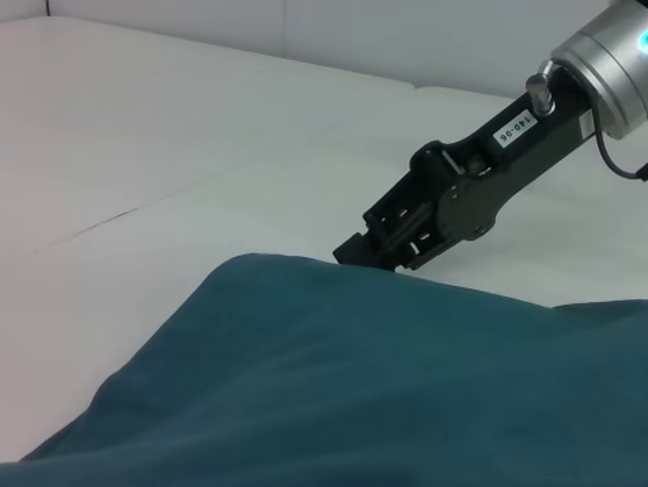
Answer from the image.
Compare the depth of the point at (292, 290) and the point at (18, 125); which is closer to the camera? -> The point at (292, 290).
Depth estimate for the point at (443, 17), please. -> 88.7 cm.
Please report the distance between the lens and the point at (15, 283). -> 45.3 cm.
